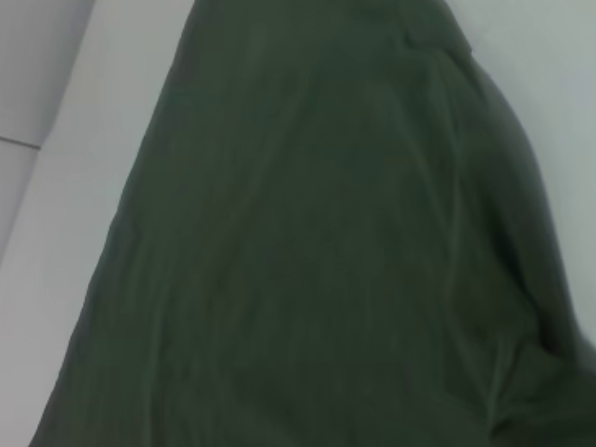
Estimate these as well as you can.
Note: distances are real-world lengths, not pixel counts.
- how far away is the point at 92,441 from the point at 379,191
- ~35.9 centimetres
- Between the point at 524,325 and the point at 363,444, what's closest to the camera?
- the point at 524,325
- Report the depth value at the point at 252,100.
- ~50.9 centimetres
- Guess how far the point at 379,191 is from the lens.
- ~36.6 centimetres
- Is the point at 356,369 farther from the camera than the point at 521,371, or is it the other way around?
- the point at 356,369
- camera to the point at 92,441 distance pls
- ~64.8 centimetres
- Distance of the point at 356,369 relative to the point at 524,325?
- ~9.9 centimetres
